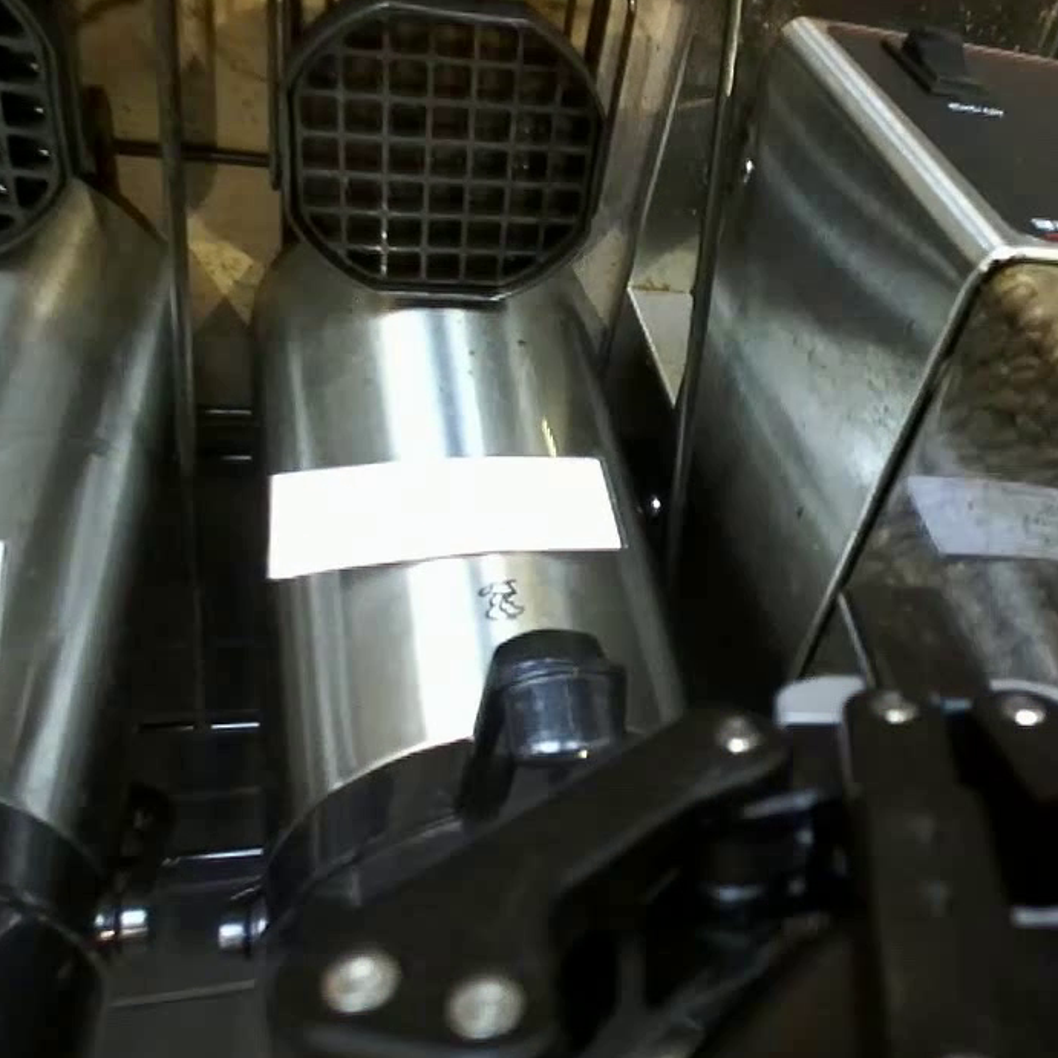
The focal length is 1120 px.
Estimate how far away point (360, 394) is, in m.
0.392
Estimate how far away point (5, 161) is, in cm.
34.7
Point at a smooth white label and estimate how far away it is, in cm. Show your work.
Pixel: (385, 513)
Endpoints: (270, 526), (610, 496)
Span in the image = √((610 − 270)² + (526 − 496)²) = 341 px
True span ≈ 10.4 cm
Depth = focal length × true span / span in the image = 1120 × 10.4 / 341 = 34.2 cm
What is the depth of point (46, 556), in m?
0.310
